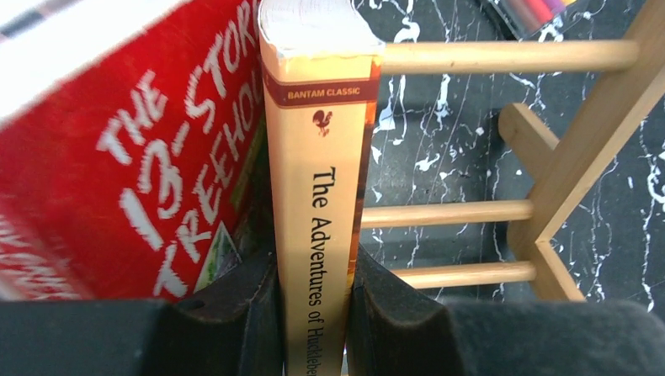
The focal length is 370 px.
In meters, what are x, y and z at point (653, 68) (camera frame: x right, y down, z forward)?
(0.152, -0.056, 0.177)

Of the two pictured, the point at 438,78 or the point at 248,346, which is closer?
the point at 248,346

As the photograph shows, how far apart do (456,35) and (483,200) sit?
0.460 ft

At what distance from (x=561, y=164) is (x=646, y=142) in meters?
0.157

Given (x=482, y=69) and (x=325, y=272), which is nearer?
(x=325, y=272)

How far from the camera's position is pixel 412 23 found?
1.004 feet

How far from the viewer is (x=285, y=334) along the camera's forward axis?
0.350ft

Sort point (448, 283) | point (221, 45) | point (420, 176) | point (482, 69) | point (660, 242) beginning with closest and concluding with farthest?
point (221, 45)
point (482, 69)
point (448, 283)
point (420, 176)
point (660, 242)

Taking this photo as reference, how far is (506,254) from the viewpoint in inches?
12.21

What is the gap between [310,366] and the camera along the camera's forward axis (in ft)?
0.382

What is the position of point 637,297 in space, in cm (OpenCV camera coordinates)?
(26.6, 9.6, 32.1)

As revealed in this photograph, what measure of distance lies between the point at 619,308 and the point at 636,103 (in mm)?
202

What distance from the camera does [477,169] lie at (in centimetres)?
30.9

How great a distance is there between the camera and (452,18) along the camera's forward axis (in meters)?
0.310

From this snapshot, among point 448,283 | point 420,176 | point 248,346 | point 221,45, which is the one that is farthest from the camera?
point 420,176

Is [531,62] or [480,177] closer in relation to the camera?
[531,62]

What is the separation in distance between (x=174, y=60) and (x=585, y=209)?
352mm

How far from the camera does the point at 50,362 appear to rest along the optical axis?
0.029 metres

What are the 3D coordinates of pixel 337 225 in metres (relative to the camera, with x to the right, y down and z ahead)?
(0.001, 0.009, 0.085)

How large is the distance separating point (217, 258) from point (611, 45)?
0.209 m

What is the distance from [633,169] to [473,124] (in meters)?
0.150

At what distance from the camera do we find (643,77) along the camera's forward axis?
18.1 cm

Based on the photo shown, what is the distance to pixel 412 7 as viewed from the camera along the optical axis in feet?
1.005
